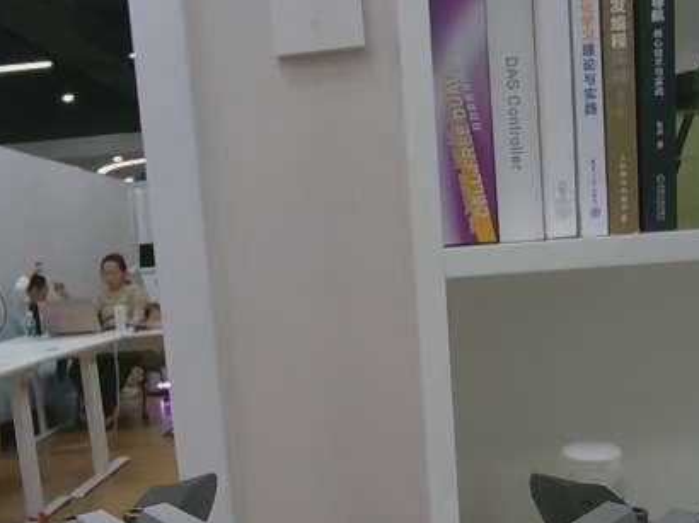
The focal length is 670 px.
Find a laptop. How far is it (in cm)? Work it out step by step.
Pixel: (70, 316)
Edges: (45, 317), (98, 317)
Size in pixels = 98 - 45 = 53 px
Actual size ≈ 31.4 cm
Depth = focal length · actual size / size in pixels = 670 · 31.4 / 53 = 396.9 cm
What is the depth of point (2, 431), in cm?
402.1
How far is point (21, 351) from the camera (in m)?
3.203
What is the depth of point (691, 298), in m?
0.634
